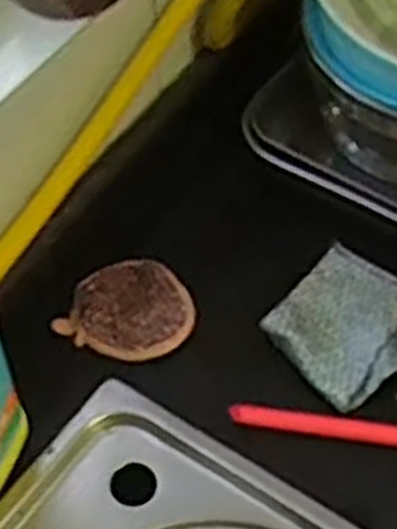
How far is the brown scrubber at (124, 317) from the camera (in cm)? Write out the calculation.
Edges: (50, 323), (196, 322)
True size: about 10.8 cm
Size in pixels = sqrt((196 - 50)^2 + (323 - 322)^2) = 146 px
Focal length: about 1000 px
Depth = focal length * true size / size in pixels = 1000 * 10.8 / 146 = 74.0 cm
